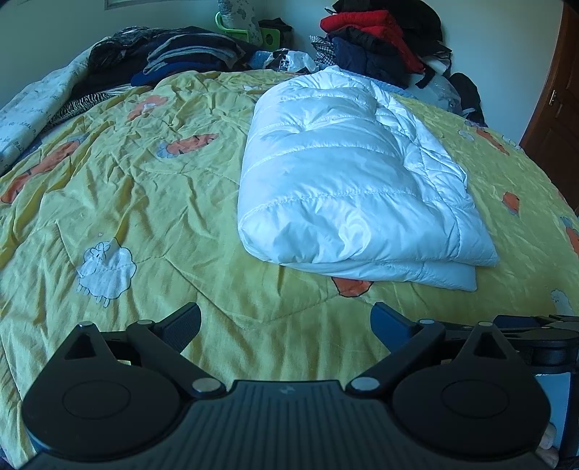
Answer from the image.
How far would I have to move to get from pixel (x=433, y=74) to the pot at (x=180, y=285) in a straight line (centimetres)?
Can't see any pot.
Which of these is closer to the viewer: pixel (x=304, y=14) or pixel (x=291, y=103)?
pixel (x=291, y=103)
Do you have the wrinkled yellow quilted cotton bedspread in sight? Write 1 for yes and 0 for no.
1
